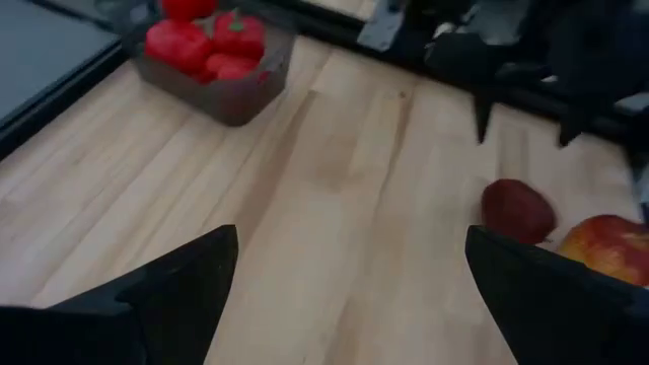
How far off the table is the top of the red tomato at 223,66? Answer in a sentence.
Its top is 0.067 meters up.
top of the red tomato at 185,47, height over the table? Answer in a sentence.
It reaches 0.073 meters.
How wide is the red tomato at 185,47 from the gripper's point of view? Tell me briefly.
0.075 meters or so.
